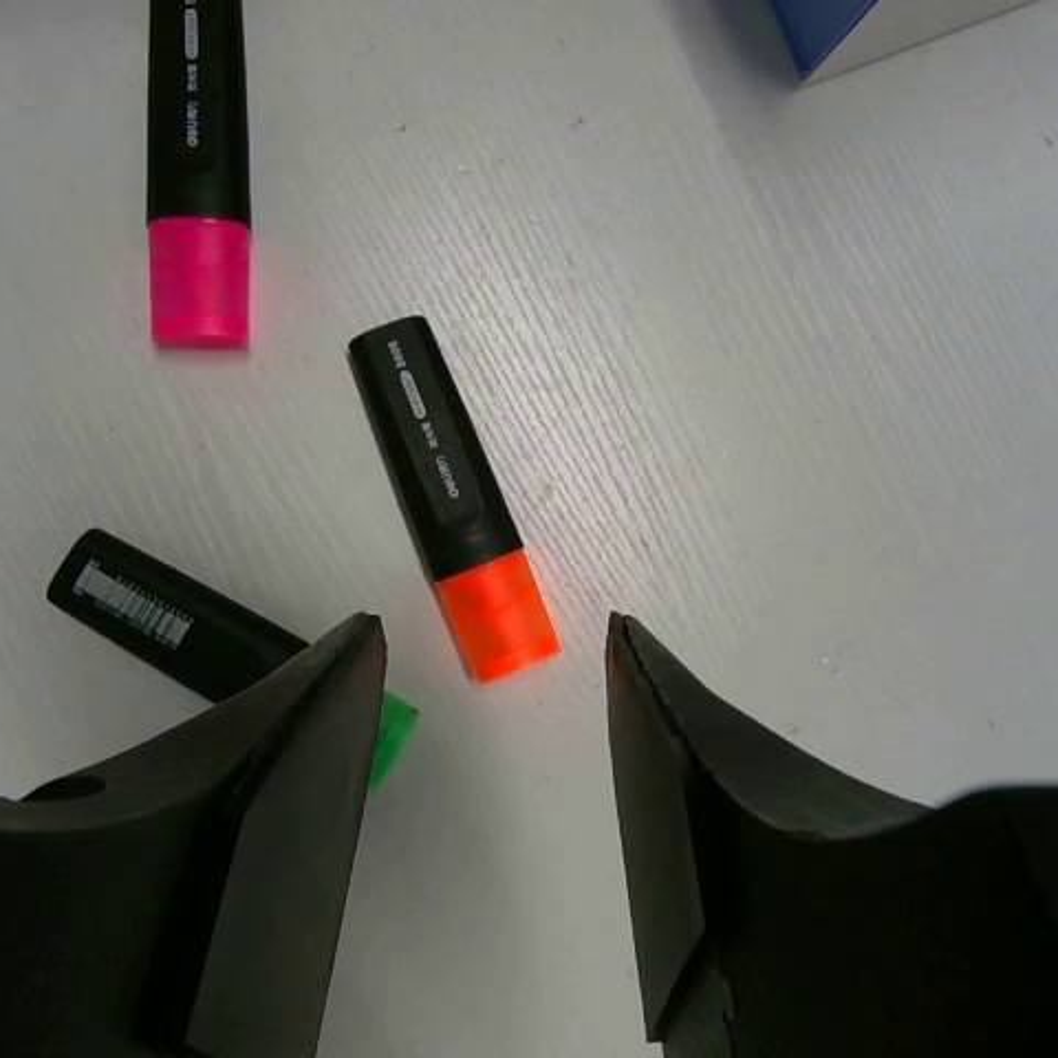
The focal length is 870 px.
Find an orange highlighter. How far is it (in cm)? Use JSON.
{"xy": [452, 505], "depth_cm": 24.2}
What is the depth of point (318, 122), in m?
0.251
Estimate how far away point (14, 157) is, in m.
0.239
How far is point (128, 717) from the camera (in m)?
0.244
